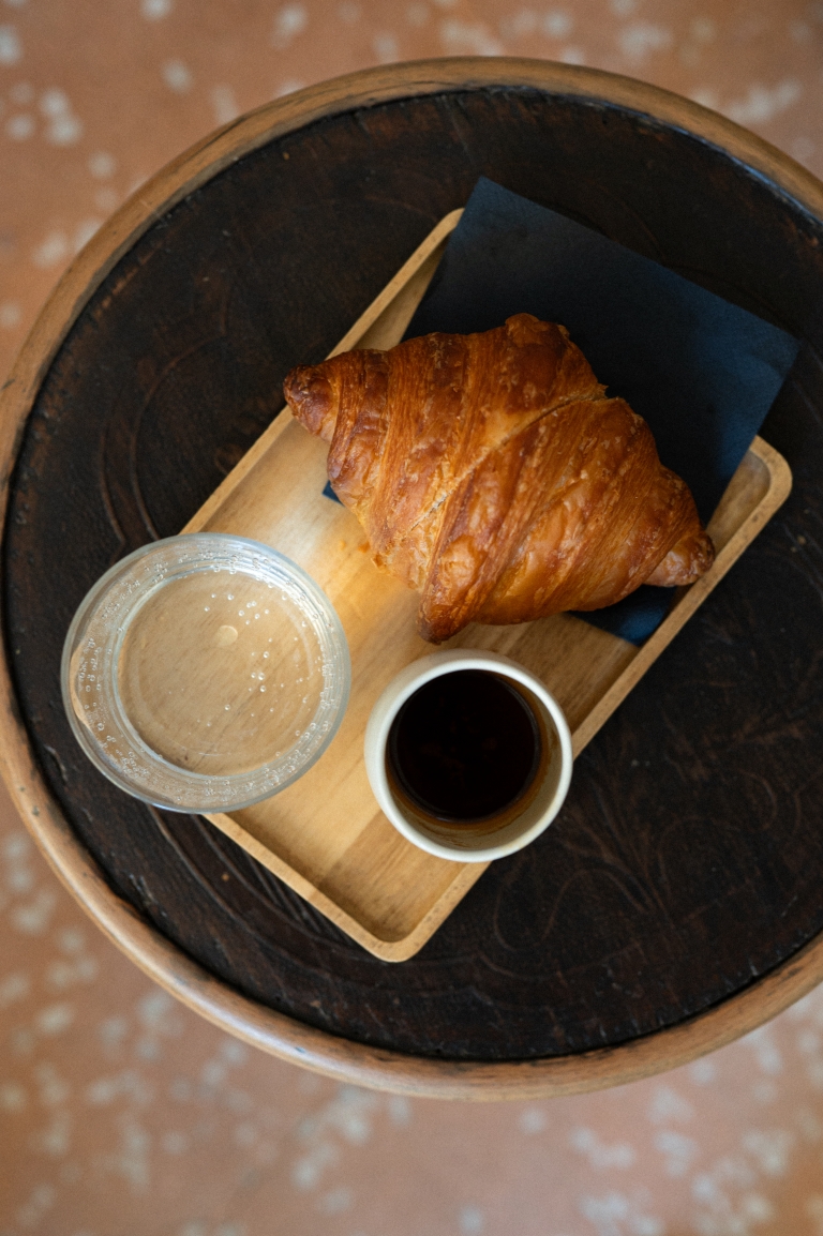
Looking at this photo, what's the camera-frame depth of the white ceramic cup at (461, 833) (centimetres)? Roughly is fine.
approximately 42cm
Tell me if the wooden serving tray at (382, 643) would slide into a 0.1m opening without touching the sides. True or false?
false
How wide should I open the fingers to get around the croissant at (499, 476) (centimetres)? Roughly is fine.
approximately 11cm
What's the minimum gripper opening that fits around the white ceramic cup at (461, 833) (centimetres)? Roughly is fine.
approximately 7cm
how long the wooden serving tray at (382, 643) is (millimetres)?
approximately 253mm
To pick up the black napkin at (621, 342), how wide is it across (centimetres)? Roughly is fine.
approximately 12cm
